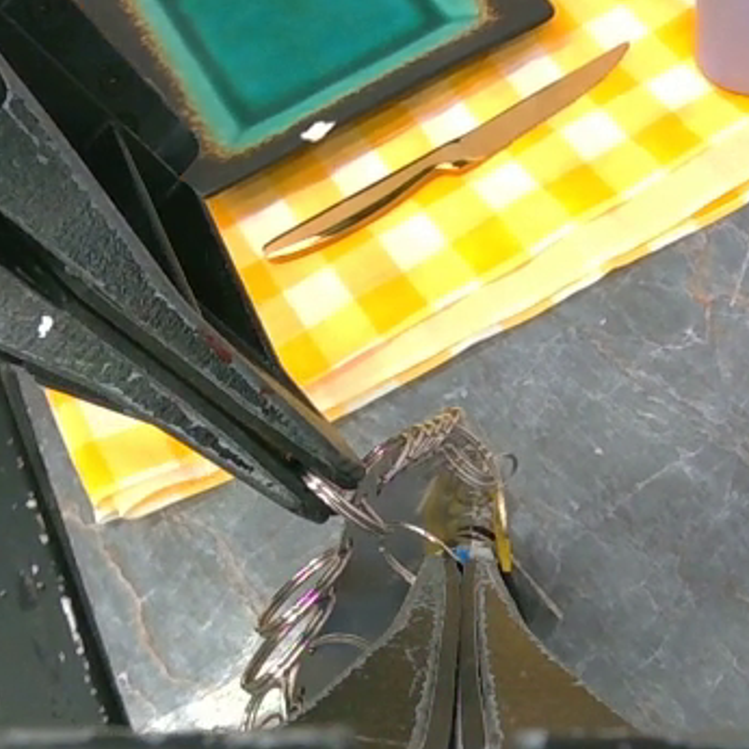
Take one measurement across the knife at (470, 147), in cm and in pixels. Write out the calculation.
Real span ≈ 19.6 cm
Opposite edges: (276, 256), (616, 66)
Apparent span = √((616 − 276)² + (256 − 66)²) = 389 px
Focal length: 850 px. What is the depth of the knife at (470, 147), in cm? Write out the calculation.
Depth = focal length × real span ÷ apparent span = 850 × 19.6 ÷ 389 = 42.8 cm
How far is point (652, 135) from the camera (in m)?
0.41
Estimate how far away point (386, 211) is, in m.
0.41
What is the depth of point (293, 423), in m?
0.14
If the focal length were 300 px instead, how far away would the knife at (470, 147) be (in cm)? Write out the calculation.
Depth = focal length × real span ÷ apparent span = 300 × 19.6 ÷ 389 = 15.1 cm
